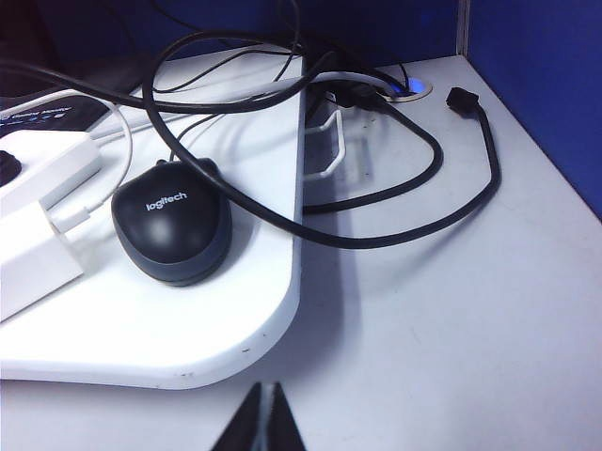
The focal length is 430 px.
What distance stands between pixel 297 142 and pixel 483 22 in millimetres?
302

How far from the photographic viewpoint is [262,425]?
84 millimetres

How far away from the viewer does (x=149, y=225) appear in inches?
8.16

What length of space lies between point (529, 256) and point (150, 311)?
0.737ft

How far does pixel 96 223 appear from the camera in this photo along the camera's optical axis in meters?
0.269

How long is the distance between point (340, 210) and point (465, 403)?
0.172 m

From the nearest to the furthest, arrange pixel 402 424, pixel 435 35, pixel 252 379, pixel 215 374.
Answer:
pixel 215 374 < pixel 402 424 < pixel 252 379 < pixel 435 35

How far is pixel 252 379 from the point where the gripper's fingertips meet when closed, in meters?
0.145

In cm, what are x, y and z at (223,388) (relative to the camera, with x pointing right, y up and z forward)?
(-4.5, -8.8, 23.0)

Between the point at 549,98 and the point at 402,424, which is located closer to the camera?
the point at 402,424

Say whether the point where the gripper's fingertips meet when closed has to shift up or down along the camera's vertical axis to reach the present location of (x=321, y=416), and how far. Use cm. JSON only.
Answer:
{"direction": "down", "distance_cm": 5.7}

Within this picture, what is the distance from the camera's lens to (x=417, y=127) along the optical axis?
0.415 meters

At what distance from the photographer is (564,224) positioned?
288 mm

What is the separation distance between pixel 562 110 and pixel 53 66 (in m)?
0.512

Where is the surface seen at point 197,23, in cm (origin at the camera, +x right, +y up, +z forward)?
(-13.6, 25.1, 53.7)

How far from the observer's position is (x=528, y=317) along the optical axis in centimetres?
23.6

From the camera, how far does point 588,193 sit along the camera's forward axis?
296mm

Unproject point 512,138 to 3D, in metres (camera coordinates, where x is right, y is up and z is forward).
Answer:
(0.184, 0.076, 0.384)

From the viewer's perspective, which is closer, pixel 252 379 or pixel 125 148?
pixel 252 379

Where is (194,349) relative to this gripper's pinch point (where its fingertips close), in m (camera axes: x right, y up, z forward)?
(-0.039, -0.016, 0.087)

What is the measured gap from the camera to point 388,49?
561 millimetres

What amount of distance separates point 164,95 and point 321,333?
1.038 ft

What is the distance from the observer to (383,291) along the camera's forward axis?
0.872ft

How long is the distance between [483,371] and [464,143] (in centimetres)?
23.4

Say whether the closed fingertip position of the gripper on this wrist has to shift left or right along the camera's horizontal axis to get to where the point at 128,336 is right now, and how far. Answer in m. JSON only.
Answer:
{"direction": "left", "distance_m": 0.071}

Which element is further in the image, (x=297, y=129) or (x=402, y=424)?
(x=297, y=129)

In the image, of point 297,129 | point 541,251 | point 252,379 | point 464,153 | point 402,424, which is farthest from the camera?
point 464,153
